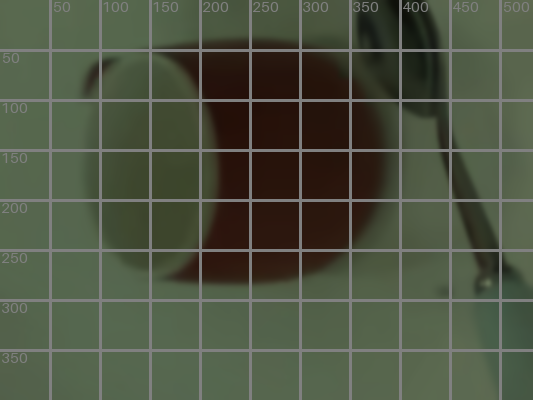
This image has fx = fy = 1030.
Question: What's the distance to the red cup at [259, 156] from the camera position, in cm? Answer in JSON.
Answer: {"value_cm": 34.4}

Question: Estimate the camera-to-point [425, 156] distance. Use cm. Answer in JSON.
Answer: {"value_cm": 38.3}

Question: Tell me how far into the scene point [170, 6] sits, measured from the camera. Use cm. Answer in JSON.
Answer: {"value_cm": 48.2}

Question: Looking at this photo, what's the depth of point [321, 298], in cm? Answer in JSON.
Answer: {"value_cm": 42.3}

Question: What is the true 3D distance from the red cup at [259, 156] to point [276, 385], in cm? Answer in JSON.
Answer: {"value_cm": 13.7}

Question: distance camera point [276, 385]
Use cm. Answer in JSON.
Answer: {"value_cm": 44.4}

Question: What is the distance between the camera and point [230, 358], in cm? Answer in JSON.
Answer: {"value_cm": 46.3}

